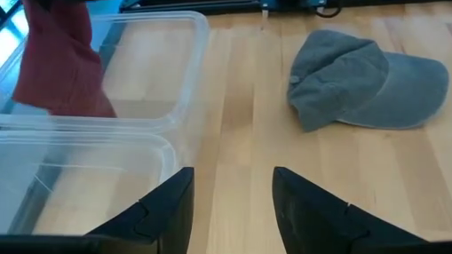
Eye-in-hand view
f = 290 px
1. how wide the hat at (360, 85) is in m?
0.127 m
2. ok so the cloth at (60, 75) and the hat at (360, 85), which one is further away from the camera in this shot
The hat
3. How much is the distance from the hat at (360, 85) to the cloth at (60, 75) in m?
0.364 m
